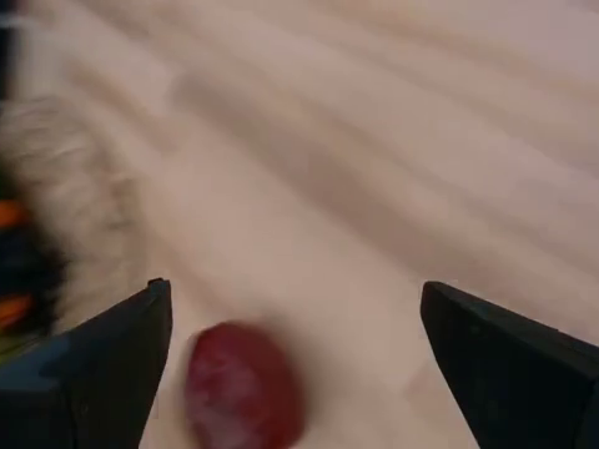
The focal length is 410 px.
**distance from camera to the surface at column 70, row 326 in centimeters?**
42 centimeters

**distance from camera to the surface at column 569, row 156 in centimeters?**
19 centimeters

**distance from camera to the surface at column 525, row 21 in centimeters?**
19 centimeters

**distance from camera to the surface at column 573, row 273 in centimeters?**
19 centimeters

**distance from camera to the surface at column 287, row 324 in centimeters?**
28 centimeters

